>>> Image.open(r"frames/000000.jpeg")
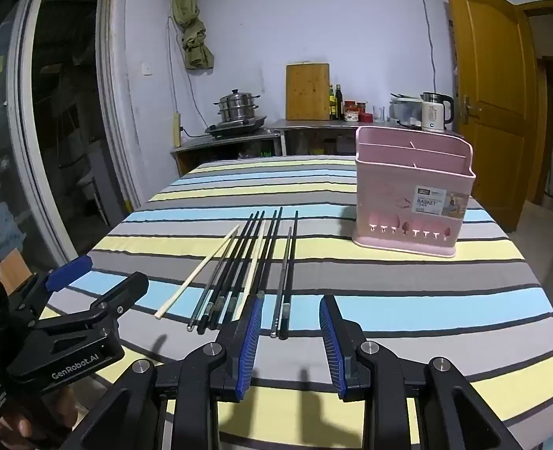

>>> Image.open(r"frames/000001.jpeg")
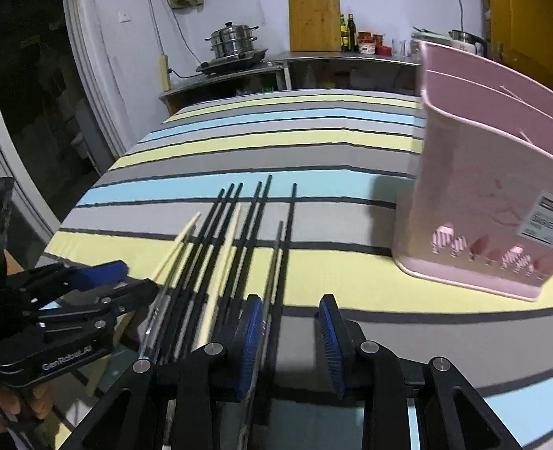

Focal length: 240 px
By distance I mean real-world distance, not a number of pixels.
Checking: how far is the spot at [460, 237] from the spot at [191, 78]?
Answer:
1601 mm
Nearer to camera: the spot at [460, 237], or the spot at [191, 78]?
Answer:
the spot at [460, 237]
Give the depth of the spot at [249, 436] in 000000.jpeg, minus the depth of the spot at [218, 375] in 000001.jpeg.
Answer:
55 mm
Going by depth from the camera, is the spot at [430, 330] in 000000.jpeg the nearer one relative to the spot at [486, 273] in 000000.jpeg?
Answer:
yep
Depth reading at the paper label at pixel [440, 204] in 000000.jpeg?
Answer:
232 mm
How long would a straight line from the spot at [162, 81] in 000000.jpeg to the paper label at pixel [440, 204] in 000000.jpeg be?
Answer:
1700 mm
